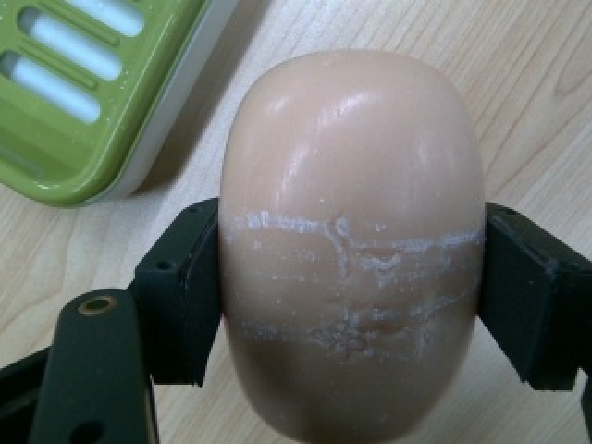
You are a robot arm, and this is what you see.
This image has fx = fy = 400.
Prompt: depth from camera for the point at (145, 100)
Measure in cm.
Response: 12.4 cm.

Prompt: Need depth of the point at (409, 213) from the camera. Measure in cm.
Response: 6.8 cm.

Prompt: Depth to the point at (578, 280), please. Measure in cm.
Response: 6.3 cm.

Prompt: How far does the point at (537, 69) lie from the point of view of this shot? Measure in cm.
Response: 14.2 cm.

